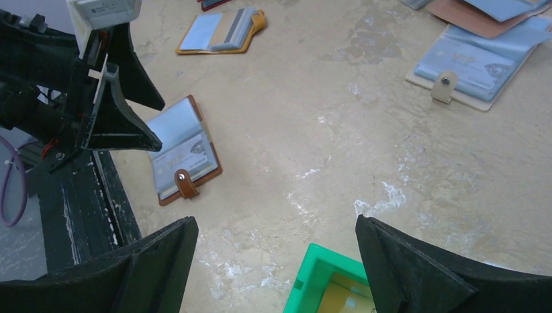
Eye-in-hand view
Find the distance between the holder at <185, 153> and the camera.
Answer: 43.2 cm
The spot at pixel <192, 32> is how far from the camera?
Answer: 57.8 cm
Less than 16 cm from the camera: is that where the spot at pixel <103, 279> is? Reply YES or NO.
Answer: YES
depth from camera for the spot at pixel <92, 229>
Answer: 43.6 cm
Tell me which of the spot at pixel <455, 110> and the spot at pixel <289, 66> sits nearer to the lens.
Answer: the spot at pixel <455, 110>
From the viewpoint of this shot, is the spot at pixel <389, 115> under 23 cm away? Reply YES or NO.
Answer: NO
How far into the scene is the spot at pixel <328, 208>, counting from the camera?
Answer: 33.7 cm
